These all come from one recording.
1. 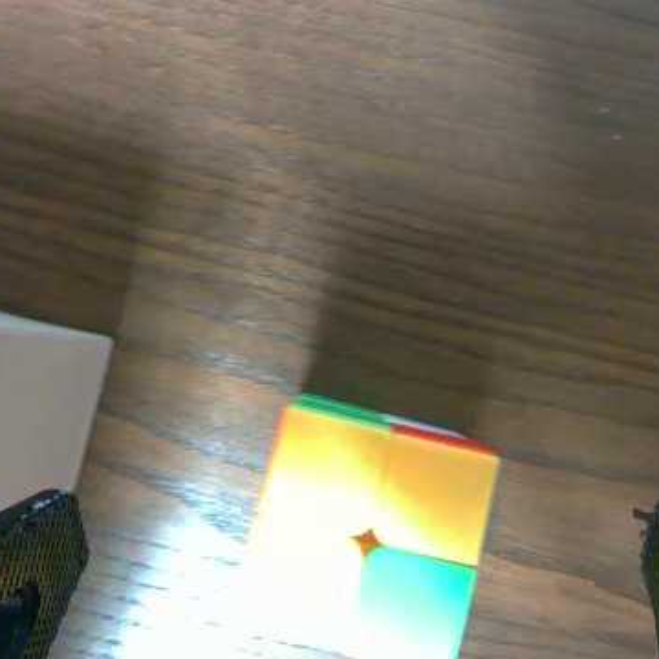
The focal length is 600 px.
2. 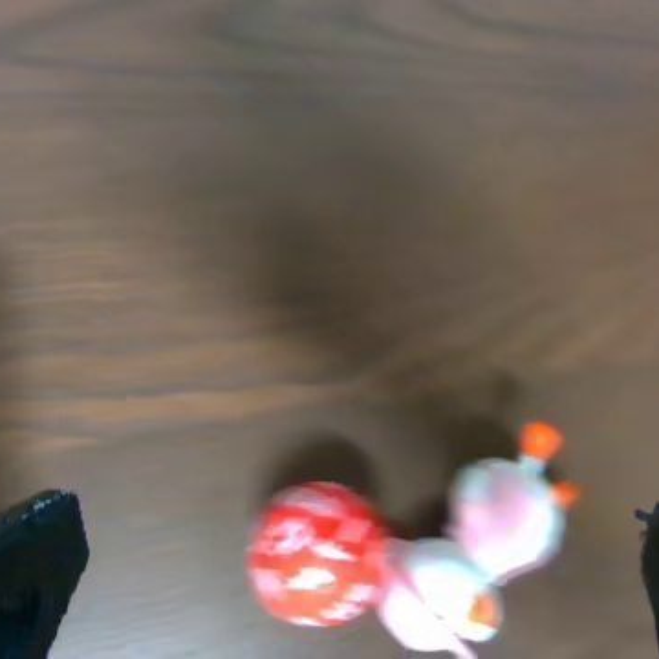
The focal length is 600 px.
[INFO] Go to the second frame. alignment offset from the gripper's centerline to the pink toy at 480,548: right 60 millimetres, down 146 millimetres
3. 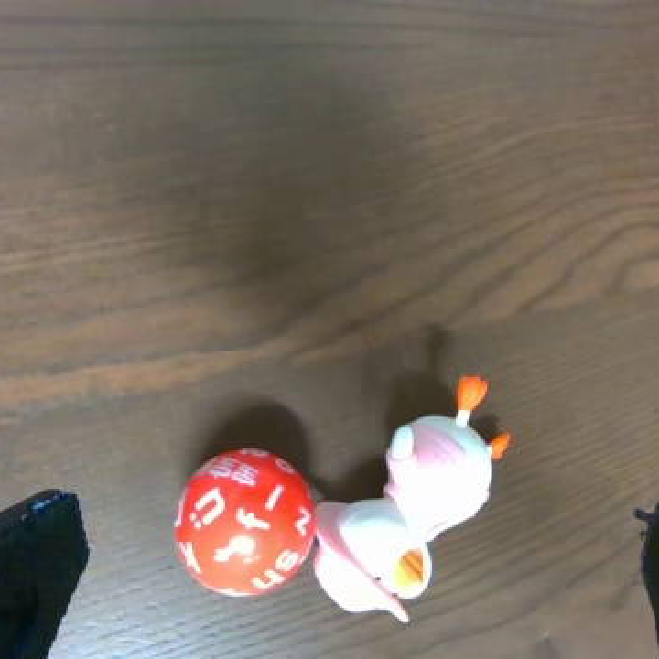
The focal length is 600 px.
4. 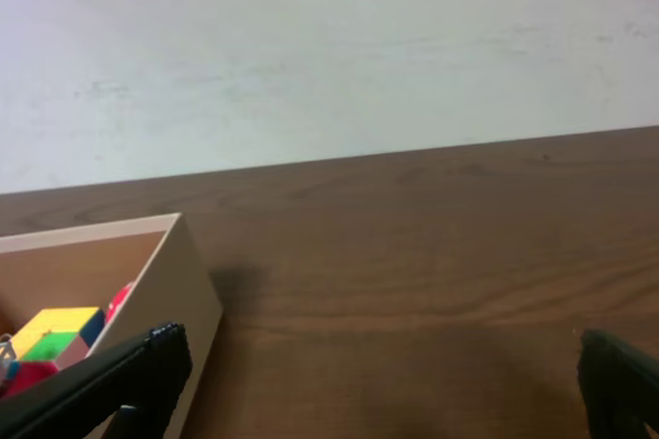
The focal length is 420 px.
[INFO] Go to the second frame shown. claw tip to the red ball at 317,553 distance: 173 millimetres
